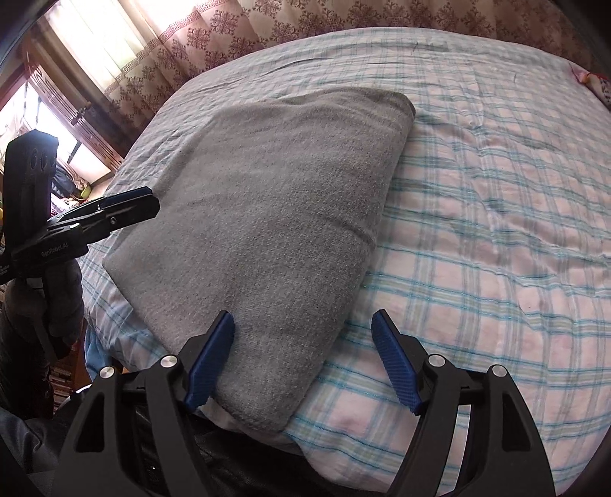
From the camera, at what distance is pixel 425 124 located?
0.201m

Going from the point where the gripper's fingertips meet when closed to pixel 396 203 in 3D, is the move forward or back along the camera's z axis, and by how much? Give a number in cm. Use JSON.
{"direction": "forward", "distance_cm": 4.2}

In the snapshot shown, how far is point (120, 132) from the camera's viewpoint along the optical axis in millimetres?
1169

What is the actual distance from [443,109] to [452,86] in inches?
3.04

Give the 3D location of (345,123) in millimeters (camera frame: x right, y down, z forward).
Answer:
(34, -102, 164)

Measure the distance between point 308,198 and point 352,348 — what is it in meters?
0.088

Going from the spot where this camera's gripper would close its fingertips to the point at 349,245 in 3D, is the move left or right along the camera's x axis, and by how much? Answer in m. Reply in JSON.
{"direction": "right", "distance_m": 0.024}

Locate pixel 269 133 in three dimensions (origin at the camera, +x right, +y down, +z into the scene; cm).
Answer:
(-3.0, -10.7, 19.1)

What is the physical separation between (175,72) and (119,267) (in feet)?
3.740

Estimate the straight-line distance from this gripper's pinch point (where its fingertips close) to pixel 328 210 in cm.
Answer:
6.2

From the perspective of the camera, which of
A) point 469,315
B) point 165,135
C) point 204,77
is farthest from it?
point 204,77

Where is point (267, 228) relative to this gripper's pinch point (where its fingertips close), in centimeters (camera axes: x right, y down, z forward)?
(-2.1, -5.0, 0.5)

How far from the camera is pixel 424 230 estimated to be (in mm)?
154

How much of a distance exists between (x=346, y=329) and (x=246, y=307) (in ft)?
0.179

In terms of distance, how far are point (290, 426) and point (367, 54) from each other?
0.542m

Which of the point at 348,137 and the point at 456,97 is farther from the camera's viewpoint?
the point at 456,97

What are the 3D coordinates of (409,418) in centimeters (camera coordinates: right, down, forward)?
(4.9, 7.7, 8.1)

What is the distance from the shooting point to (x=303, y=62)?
1.285 ft

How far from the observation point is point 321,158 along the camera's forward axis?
0.148m

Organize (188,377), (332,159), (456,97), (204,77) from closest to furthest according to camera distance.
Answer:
(188,377)
(332,159)
(456,97)
(204,77)

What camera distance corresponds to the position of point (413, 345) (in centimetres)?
8.1

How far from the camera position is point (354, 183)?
13.6 centimetres

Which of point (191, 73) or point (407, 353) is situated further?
point (191, 73)

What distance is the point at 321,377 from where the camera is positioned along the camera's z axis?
105 millimetres

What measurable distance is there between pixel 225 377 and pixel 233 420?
0.109ft

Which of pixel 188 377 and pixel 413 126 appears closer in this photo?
pixel 188 377

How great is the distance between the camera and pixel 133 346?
149 mm
